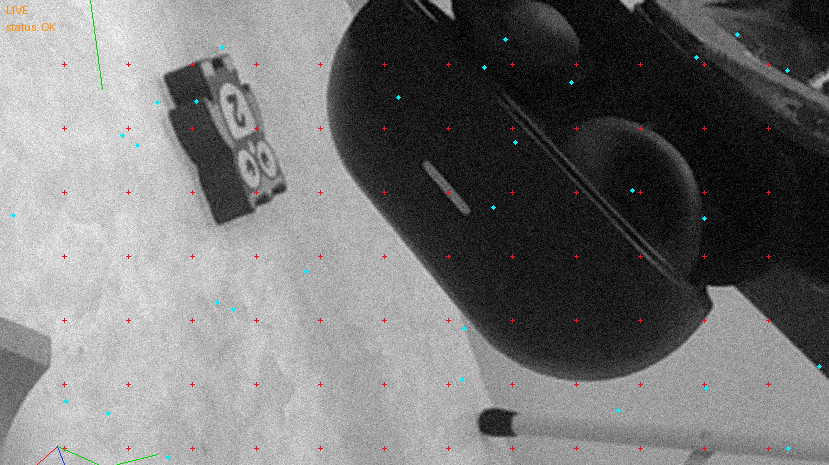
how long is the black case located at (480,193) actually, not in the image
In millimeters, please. 62 mm
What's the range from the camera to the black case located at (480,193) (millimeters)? 134 mm
